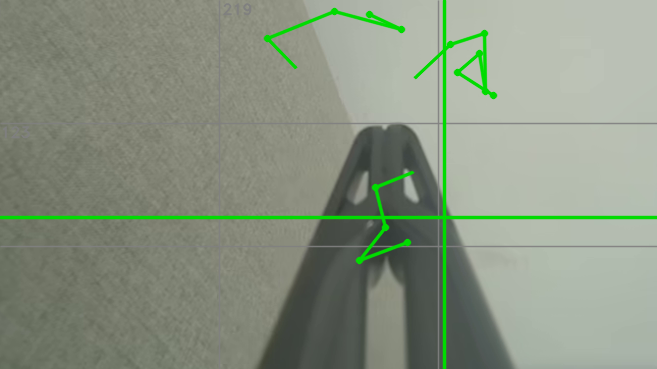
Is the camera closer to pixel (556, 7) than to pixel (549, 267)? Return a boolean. True
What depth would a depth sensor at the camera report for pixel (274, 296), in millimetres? About 297 mm from the camera.
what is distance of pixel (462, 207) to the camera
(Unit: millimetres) About 816 mm.
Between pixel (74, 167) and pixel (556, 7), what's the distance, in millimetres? Around 559 mm.
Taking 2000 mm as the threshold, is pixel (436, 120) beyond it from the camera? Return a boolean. False
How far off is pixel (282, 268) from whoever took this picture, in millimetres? 308 mm, roughly.
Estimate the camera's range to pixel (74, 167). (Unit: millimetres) Looks like 182 mm.
